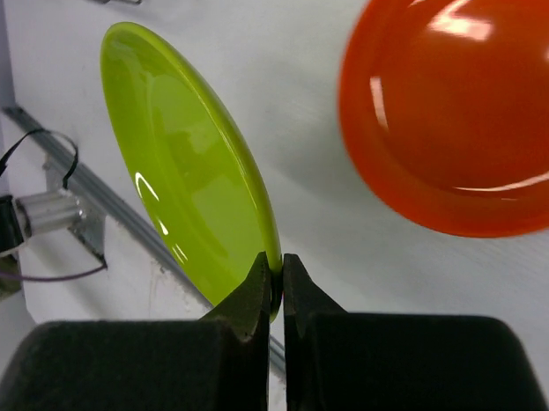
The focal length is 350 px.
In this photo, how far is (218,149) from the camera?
16.3 cm

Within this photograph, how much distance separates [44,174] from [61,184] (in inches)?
3.22

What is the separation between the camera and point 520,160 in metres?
0.19

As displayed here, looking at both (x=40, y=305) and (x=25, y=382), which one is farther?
(x=40, y=305)

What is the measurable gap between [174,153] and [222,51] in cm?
16.0

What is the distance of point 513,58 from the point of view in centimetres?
18.0

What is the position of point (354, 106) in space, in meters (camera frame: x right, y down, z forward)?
(0.050, -0.062, 0.217)

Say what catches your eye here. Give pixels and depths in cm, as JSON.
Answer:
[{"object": "lime green plate", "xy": [189, 170], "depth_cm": 19.3}, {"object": "orange plate", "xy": [452, 117], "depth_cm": 20.4}]

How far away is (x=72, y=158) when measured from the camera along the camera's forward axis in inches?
22.21

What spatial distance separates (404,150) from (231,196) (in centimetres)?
12.1

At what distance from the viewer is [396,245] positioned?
255 millimetres

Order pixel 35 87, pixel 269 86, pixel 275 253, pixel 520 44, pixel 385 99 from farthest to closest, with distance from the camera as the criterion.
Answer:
pixel 35 87 → pixel 269 86 → pixel 385 99 → pixel 520 44 → pixel 275 253

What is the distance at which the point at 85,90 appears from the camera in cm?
48.5

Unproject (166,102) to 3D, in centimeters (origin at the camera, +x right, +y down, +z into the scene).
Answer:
(-5.5, -5.2, 17.7)

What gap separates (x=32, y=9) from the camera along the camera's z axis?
0.52 metres

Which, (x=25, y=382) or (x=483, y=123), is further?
(x=483, y=123)

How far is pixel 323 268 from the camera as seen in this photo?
30.2 centimetres
